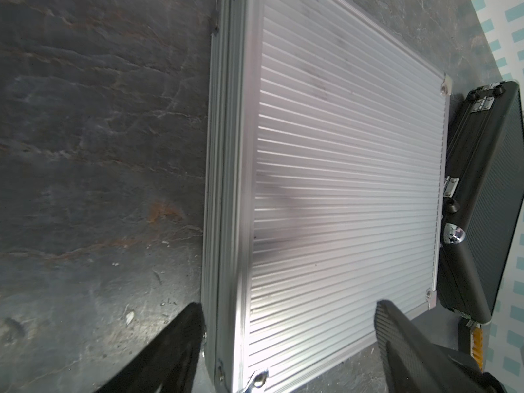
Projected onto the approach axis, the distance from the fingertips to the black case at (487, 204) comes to 0.18m.
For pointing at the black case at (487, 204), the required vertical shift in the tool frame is down.
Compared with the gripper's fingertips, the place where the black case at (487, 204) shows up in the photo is higher.
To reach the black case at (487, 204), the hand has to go right.
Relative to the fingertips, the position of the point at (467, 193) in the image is higher.
